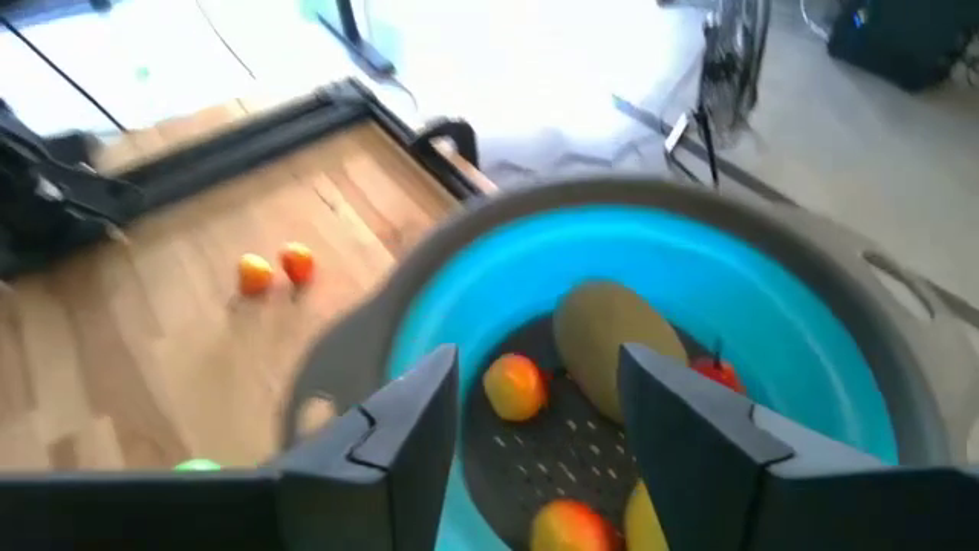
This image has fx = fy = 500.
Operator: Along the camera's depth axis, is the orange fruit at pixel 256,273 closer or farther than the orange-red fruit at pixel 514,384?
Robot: farther
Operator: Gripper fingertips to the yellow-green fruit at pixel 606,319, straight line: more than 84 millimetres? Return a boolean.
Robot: true
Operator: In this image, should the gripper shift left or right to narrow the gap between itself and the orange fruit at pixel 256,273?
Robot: left
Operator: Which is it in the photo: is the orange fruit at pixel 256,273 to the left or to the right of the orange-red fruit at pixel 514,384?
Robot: left
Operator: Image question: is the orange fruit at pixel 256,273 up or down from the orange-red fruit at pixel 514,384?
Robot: up
